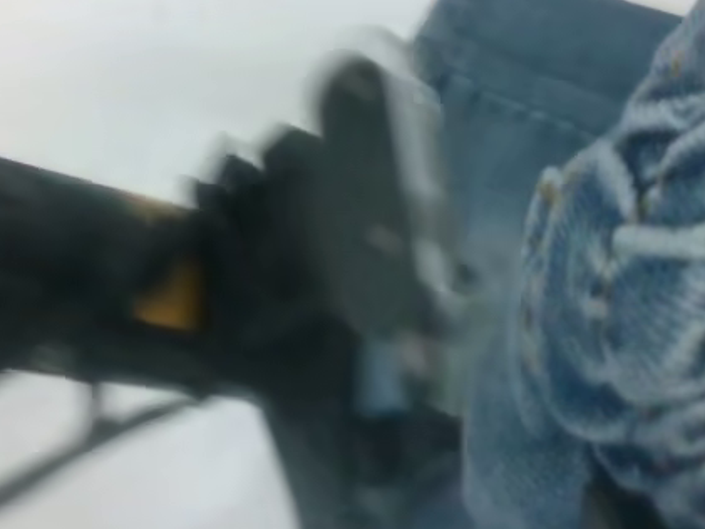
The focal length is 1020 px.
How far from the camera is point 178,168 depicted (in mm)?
610

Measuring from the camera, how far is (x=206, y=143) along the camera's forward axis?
60.0cm

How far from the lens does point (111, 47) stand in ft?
2.291

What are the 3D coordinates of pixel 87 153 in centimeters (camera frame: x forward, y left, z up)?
(67.5, 17.7, 7.5)

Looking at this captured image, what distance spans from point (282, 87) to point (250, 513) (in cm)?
23.5

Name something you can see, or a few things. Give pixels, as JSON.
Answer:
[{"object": "gathered waistband", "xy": [675, 298]}]

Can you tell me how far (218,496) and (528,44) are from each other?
0.264m

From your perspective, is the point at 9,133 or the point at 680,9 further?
the point at 9,133

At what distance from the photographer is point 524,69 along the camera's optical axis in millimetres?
466

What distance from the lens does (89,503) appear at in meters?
0.565

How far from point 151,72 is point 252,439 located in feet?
0.899

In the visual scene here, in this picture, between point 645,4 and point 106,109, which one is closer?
point 645,4

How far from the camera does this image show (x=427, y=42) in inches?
20.13

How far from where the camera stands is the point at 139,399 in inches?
22.30

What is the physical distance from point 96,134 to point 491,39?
305 mm

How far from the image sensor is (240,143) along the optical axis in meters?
0.581

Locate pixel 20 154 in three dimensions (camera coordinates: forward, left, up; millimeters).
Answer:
(730, 240, 80)
